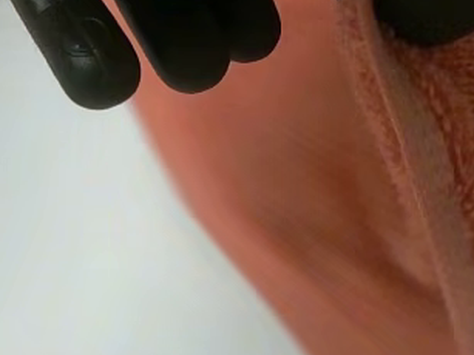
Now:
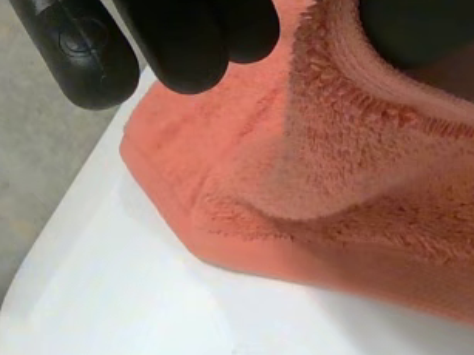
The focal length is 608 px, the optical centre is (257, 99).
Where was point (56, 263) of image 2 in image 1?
out of view
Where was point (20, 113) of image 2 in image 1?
out of view
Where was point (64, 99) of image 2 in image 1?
out of view
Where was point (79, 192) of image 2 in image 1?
out of view
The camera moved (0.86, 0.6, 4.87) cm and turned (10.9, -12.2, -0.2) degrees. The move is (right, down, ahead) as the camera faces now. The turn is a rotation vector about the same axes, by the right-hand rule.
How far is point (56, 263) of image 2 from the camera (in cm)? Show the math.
In image 1: out of view, so can't triangulate
Depth ≈ 51.9 cm
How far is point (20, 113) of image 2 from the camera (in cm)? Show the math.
In image 1: out of view, so can't triangulate
Depth ≈ 61.0 cm
